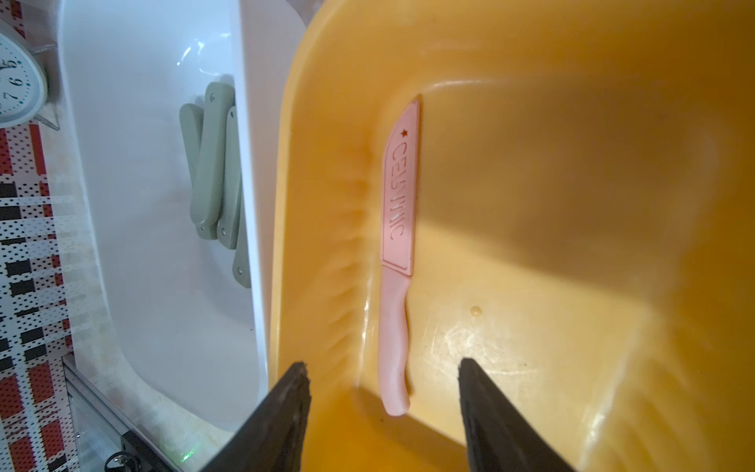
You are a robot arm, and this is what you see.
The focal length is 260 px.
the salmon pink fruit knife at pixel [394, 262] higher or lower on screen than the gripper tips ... higher
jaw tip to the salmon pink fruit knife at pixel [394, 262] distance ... 3 inches
